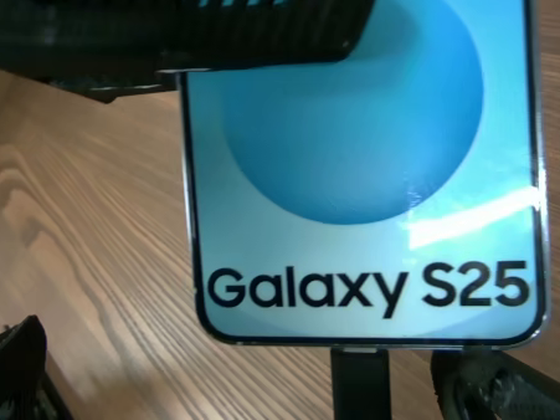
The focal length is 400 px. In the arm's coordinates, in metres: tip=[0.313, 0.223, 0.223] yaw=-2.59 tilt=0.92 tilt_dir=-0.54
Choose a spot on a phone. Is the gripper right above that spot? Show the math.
Phone: pixel (365, 189)
Going straight down, the gripper lands at: (238, 343)
Offset right in the image ≈ 0.036 m
Offset up in the image ≈ 0.028 m
Image right, in the arm's axes = (cos(yaw), sin(yaw)) = (cos(-2.59), sin(-2.59)) = (-0.852, -0.524)
Image up, in the arm's axes = (-sin(yaw), cos(yaw)) = (0.524, -0.852)
Move = offset right × image right + offset up × image up = 0.036 × (-0.852, -0.524) + 0.028 × (0.524, -0.852) = (-0.016, -0.043) m
Target = tip + move = (0.313, 0.223) + (-0.016, -0.043) = (0.297, 0.180) m
Length of the move = √((-0.016)² + (-0.043)²) = 0.046 m
Lined up (within 0.02 m)? 0.046 ≥ 0.02, so no
